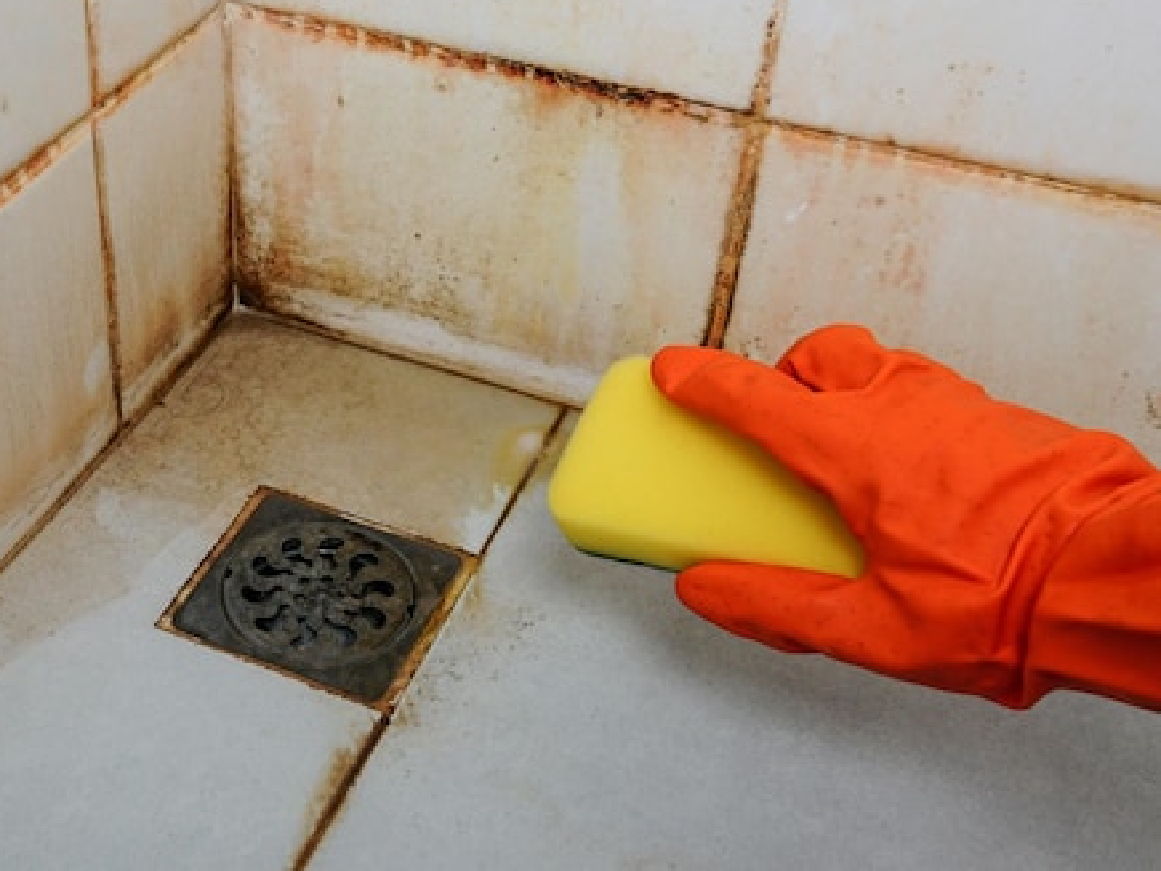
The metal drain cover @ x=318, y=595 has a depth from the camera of 34.4 in.
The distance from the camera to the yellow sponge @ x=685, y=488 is 31.6 in.
